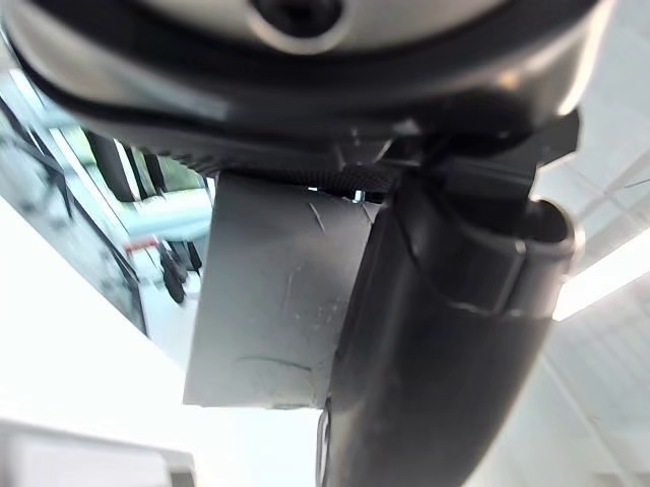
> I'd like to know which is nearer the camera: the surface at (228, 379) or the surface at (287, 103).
Going with the surface at (287, 103).
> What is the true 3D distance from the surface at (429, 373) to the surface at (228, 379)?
Around 6 cm, point to point.
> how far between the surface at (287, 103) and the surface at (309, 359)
It's about 6 cm.
